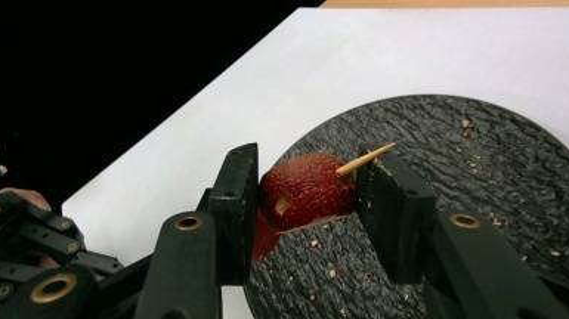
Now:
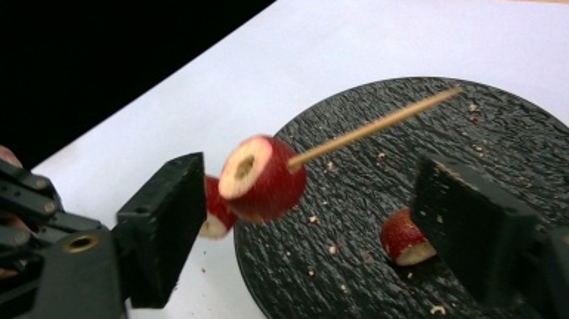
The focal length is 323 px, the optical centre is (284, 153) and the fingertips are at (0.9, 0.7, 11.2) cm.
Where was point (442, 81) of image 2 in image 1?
[435, 98]
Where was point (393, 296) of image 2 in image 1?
[390, 318]
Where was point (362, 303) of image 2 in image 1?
out of view
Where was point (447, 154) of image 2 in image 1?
[442, 171]
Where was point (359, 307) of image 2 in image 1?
out of view
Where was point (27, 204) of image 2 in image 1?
[53, 245]
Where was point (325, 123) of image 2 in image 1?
[325, 146]
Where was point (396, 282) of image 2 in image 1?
[393, 305]
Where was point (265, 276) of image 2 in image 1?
[269, 302]
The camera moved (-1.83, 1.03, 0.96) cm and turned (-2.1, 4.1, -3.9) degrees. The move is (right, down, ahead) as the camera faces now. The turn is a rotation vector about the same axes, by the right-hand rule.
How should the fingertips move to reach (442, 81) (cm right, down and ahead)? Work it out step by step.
In image 1: (435, 98)
Lens distortion: small
Without the rotation = (435, 98) rotated by (2.1, -4.1, 3.9) degrees = (412, 97)
Disparity in x = 412 − 442 = -30 px
Pixels from centre = 412 − 284 = 128 px
Depth = (focal length × move right − pixels from centre × move ahead) / disparity = (323 × (-1.83) − 128 × 0.96) / (-30) = (-591.09 − 122.88) / (-30) = -713.97 / (-30) = 23.8 cm
Right of the camera = (x − centre x) × depth / focal length = (442 − 284) × 23.8 / 323 = 11.6 cm
Down from the camera = (y − centre y) × depth / focal length = (81 − 153) × 23.8 / 323 = -5.3 cm
From the fingertips = (right, down, depth) − fingertips = (11.6, -5.3, 23.8) − (0.9, 0.7, 11.2) = (10.7, -6.0, 12.6) cm
Would the fingertips close on that exact spot? no
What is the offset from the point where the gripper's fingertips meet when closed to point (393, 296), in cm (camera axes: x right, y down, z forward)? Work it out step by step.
In image 1: (390, 318)
Lens distortion: small
Without the rotation = (390, 318) rotated by (2.1, -4.1, 3.9) degrees = (353, 306)
Disparity in x = 353 − 393 = -40 px
Pixels from centre = 353 − 284 = 69 px
Depth = (focal length × move right − pixels from centre × move ahead) / disparity = (323 × (-1.83) − 69 × 0.96) / (-40) = (-591.09 − 66.24) / (-40) = -657.33 / (-40) = 16.4 cm
Right of the camera = (x − centre x) × depth / focal length = (393 − 284) × 16.4 / 323 = 5.5 cm
Down from the camera = (y − centre y) × depth / focal length = (296 − 153) × 16.4 / 323 = 7.3 cm
From the fingertips = (right, down, depth) − fingertips = (5.5, 7.3, 16.4) − (0.9, 0.7, 11.2) = (4.6, 6.6, 5.2) cm
Would the fingertips close on that exact spot? no
